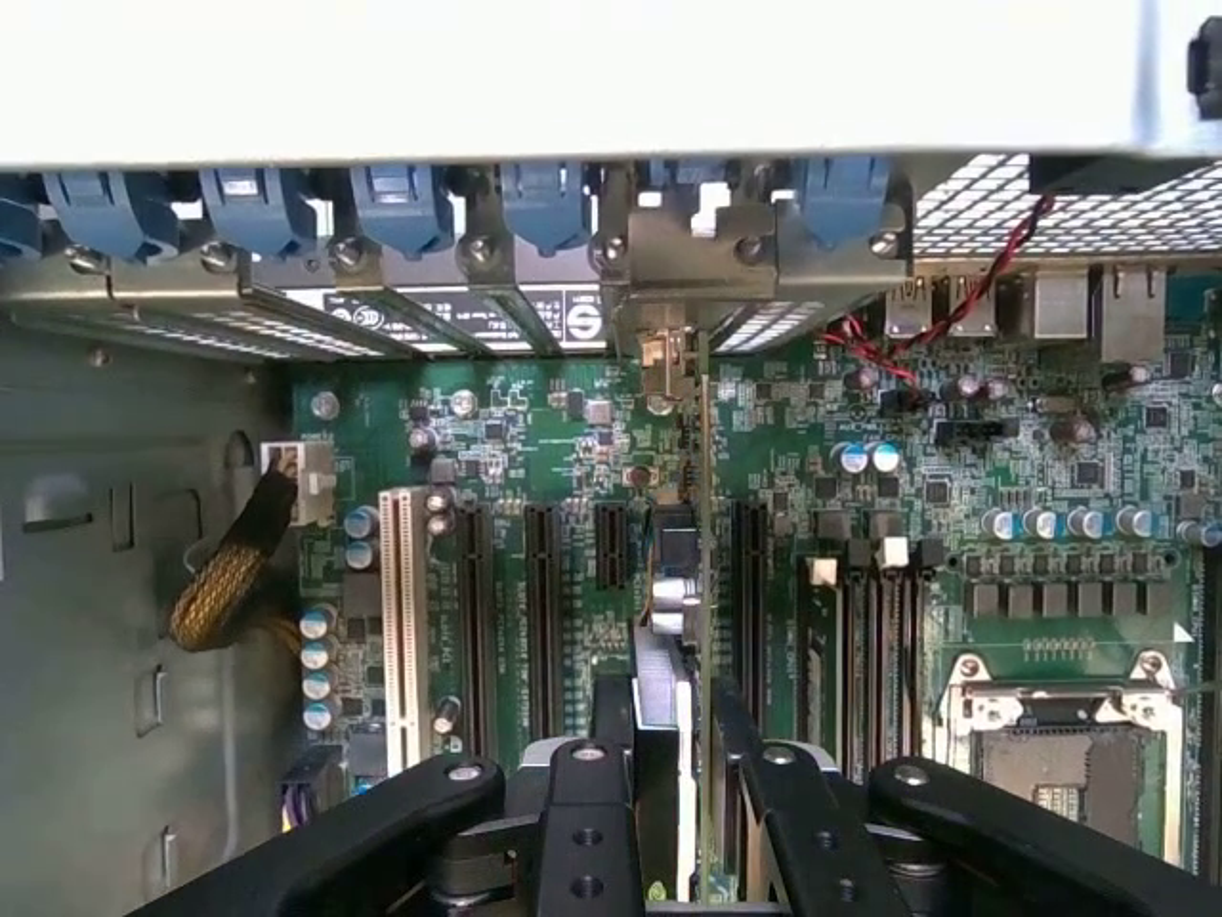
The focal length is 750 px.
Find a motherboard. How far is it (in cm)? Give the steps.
Pixel: (957, 577)
Endpoints: (300, 573), (1207, 573)
Apparent size = 1207 - 300 = 907 px
Real size: about 27.5 cm
Distance = focal length * real size / apparent size = 750 * 27.5 / 907 = 22.7 cm
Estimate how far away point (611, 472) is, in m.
0.225
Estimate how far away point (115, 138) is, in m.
0.072
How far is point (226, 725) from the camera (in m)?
0.199
